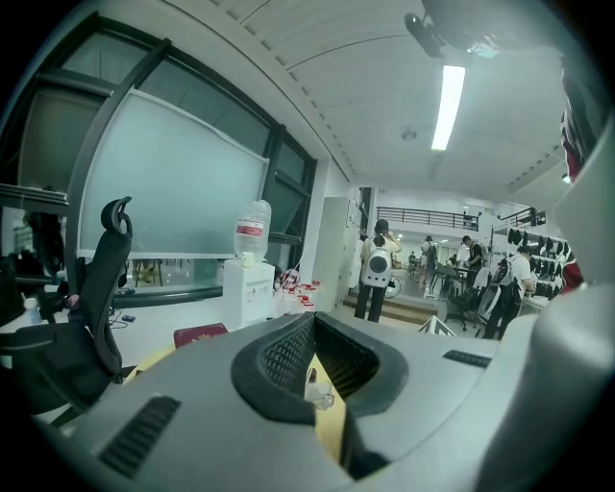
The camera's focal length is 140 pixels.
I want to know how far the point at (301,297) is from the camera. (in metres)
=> 1.458
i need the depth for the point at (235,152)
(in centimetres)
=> 124.9
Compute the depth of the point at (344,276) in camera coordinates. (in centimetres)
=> 225.6
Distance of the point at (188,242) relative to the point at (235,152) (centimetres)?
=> 99.4
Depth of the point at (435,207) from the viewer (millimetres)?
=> 6103
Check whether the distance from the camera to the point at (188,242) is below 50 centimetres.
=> No.
